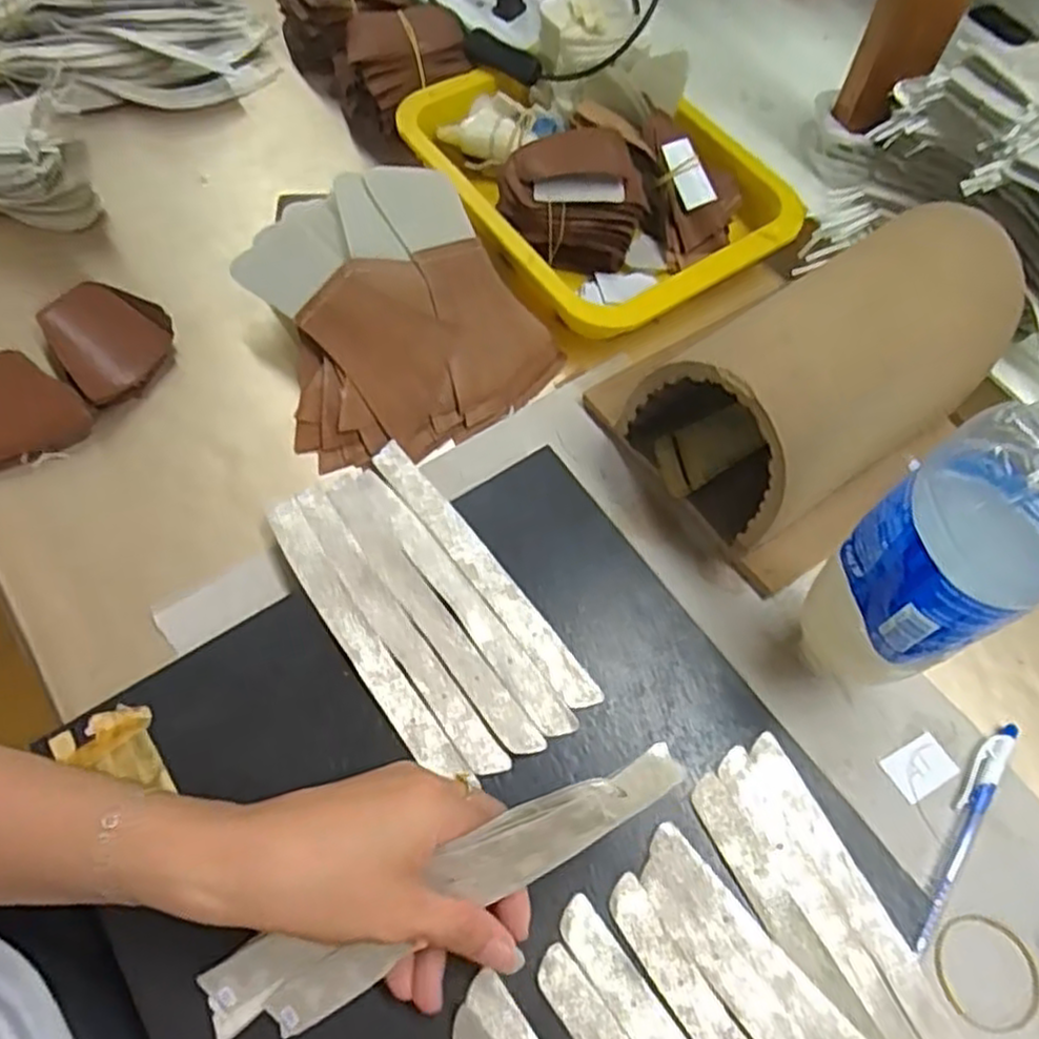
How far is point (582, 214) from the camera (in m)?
0.485
